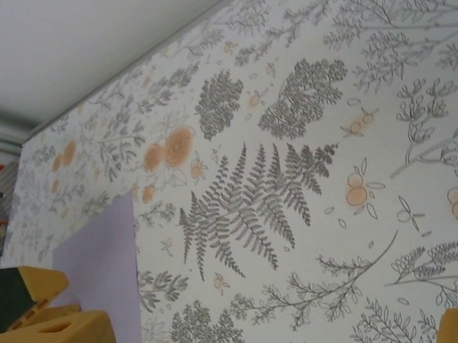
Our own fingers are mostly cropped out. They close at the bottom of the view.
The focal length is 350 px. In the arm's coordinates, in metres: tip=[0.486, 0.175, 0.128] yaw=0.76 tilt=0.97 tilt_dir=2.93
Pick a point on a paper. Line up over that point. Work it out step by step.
Paper: at (98, 258)
Going straight down, the gripper lands at: (415, 316)
Error right in the image ≈ -0.335 m
Error up in the image ≈ 0.056 m
Image right, in the arm's axes = (cos(yaw), sin(yaw)) = (cos(0.76), sin(0.76)) = (0.725, 0.689)
Image up, in the arm's axes = (-sin(yaw), cos(yaw)) = (-0.689, 0.725)
Move = error right · image right + error up · image up = -0.335 · (0.725, 0.689) + 0.056 · (-0.689, 0.725) = (-0.281, -0.190) m
Target = tip + move = (0.486, 0.175) + (-0.281, -0.190) = (0.205, -0.015) m
Distance to move = √((-0.281)² + (-0.190)²) = 0.339 m
Lined up already (within 0.02 m)? 0.339 ≥ 0.02, so no
